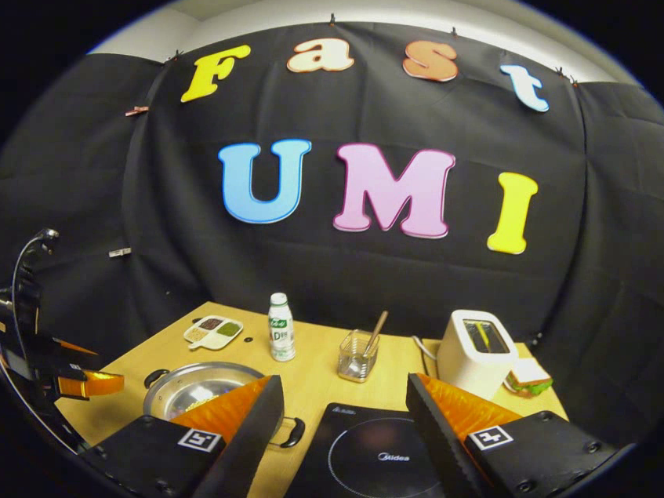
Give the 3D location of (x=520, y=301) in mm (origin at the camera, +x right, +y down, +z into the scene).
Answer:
(739, 220, 767)

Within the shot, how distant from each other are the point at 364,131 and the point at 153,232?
2.904 ft

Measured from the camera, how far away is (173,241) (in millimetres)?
834

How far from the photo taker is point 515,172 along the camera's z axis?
0.689 metres

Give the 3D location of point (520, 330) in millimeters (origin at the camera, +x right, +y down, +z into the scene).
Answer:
(793, 375, 789)

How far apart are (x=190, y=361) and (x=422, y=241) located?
81.9 cm

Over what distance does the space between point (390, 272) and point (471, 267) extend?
0.962ft

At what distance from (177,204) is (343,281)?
2.251 feet

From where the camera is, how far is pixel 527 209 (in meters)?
0.705

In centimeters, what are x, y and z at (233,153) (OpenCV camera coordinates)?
(-34.8, -38.5, 78.0)

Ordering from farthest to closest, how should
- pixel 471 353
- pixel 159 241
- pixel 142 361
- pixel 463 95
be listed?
pixel 159 241 → pixel 463 95 → pixel 142 361 → pixel 471 353

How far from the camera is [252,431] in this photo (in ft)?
0.259

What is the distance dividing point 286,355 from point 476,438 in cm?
62.3

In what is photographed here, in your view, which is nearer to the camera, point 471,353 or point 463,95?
point 471,353

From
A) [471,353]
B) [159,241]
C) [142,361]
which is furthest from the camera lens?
[159,241]

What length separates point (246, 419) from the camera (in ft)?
0.278

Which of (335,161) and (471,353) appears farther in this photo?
(335,161)

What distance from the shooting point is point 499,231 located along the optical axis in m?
0.742

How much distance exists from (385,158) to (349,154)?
120 millimetres

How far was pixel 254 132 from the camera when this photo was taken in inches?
30.04

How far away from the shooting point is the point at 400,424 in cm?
34.1

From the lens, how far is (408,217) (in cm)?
79.5
